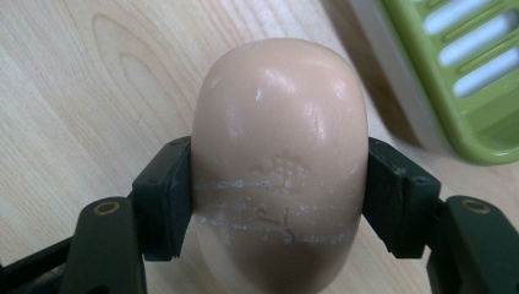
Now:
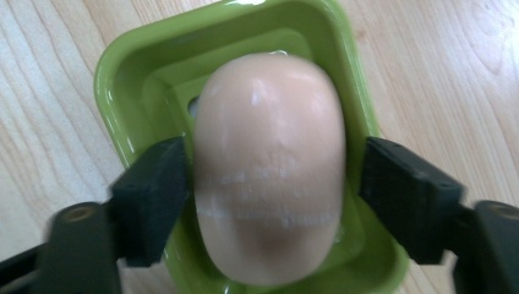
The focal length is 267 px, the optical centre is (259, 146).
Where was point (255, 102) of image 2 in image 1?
moved
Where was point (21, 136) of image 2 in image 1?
[238, 15]
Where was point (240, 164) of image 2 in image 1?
moved
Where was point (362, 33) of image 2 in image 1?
out of view
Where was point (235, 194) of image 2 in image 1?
moved
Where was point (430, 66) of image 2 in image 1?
out of view
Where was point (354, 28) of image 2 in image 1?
out of view
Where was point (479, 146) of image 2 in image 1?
out of view
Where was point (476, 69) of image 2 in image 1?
out of view
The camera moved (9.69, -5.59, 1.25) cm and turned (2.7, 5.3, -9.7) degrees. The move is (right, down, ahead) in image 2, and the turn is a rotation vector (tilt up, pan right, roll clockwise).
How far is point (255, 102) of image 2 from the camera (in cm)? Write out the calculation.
Same point in image 1: it moved, so can't triangulate
Estimated depth ≈ 7.6 cm
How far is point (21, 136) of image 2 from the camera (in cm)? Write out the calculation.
Same point in image 1: (238, 15)
Lens distortion: small
With the camera's turn undone = (238, 15) rotated by (-2.7, -5.3, 9.7) degrees = (235, 26)
Shift in x = 235 − 21 = 214 px
Pixels from centre = 235 − 259 = -24 px
Depth = (focal length × move right − pixels from centre × move ahead) / shift = (267 × 9.69 − (-24) × 1.25) / 214 = (2587.23 − (-30)) / 214 = 2617.23 / 214 = 12.2 cm
